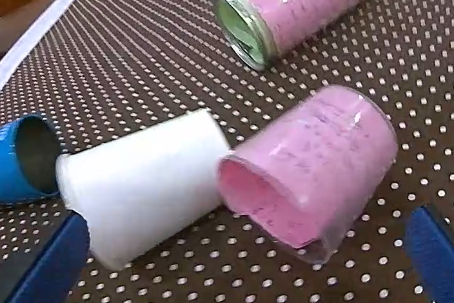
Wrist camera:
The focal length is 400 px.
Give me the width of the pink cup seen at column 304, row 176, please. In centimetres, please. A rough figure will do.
6 cm
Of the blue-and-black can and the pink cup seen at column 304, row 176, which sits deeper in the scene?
the blue-and-black can
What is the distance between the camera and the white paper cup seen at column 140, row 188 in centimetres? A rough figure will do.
19 cm
